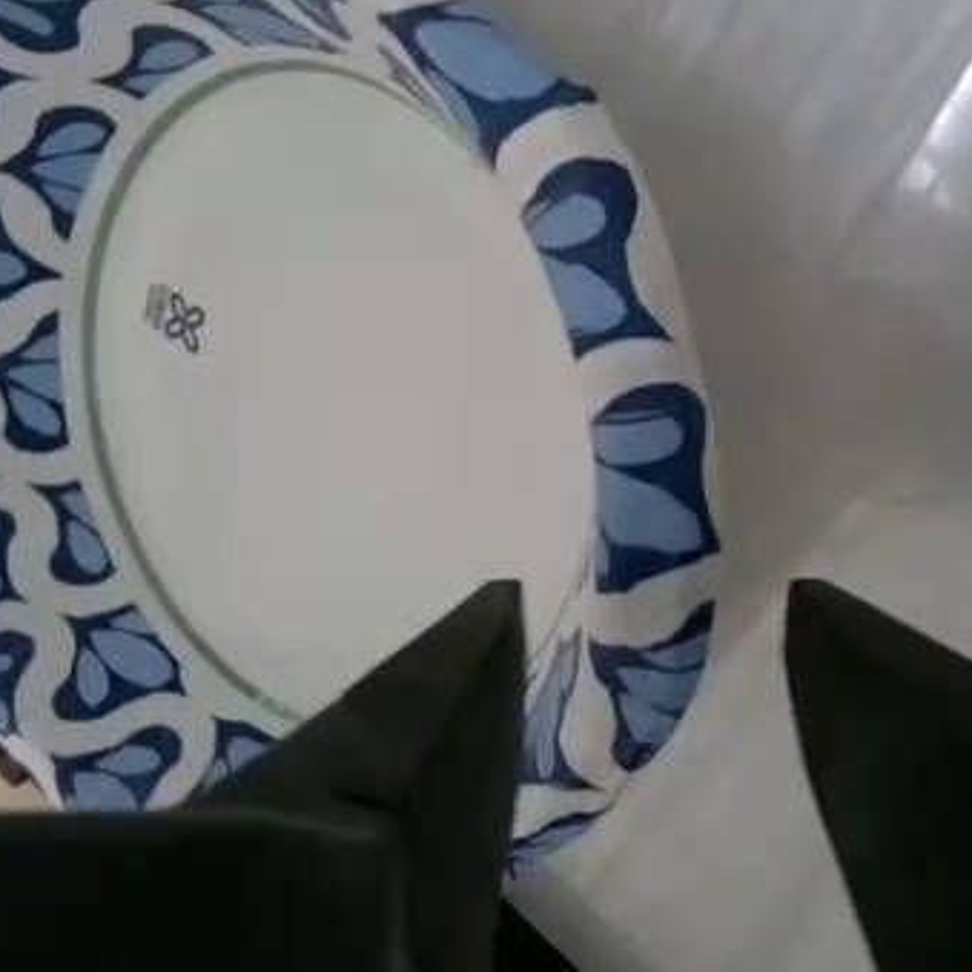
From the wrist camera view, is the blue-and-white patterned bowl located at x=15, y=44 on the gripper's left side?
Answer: yes
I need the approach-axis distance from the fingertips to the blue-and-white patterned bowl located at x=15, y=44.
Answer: roughly 66 millimeters
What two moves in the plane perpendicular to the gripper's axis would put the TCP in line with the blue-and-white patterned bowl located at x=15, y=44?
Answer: 99 millimeters left, 68 millimeters up
